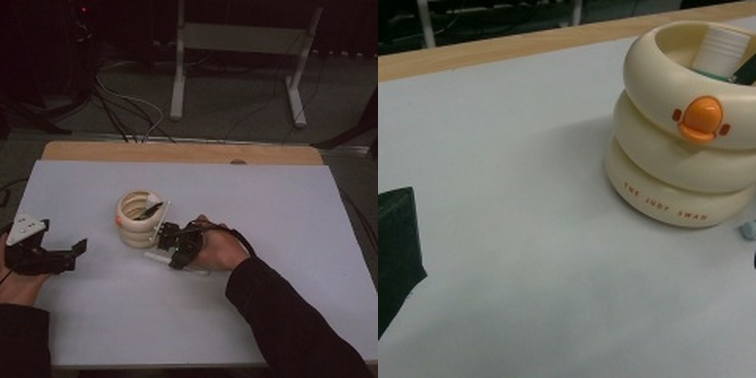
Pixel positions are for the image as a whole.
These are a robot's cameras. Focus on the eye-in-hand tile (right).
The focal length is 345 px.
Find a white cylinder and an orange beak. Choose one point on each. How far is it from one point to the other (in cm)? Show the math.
White cylinder: at (718, 48), depth ≈ 20.6 cm
Orange beak: at (701, 119), depth ≈ 15.8 cm
Gap across the image ≈ 6.1 cm
Depth gap = 20.6 − 15.8 = 4.8 cm
Total distance = √(gap across the image² + depth gap²) = √(6.1² + 4.8²) = 7.8 cm
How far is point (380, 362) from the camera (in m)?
0.16
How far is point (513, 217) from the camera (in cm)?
22.3
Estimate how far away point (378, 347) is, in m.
0.16
